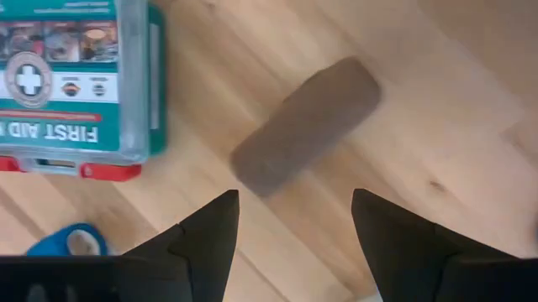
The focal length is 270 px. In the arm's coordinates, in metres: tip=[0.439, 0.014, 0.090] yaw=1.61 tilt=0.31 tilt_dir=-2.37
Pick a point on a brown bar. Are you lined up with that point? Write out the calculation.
Brown bar: at (307, 126)
Where the gripper would land: (311, 161)
Error right in the image ≈ -0.003 m
Error up in the image ≈ 0.026 m
Image right, in the arm's axes = (cos(yaw), sin(yaw)) = (cos(1.61), sin(1.61)) = (-0.039, 0.999)
Image up, in the arm's axes = (-sin(yaw), cos(yaw)) = (-0.999, -0.039)
Move = error right · image right + error up · image up = -0.003 · (-0.039, 0.999) + 0.026 · (-0.999, -0.039) = (-0.026, -0.004) m
New position = tip + move = (0.439, 0.014) + (-0.026, -0.004) = (0.413, 0.010) m
Distance to move = √((-0.026)² + (-0.004)²) = 0.026 m
Lined up (within 0.02 m)? 0.026 ≥ 0.02, so no
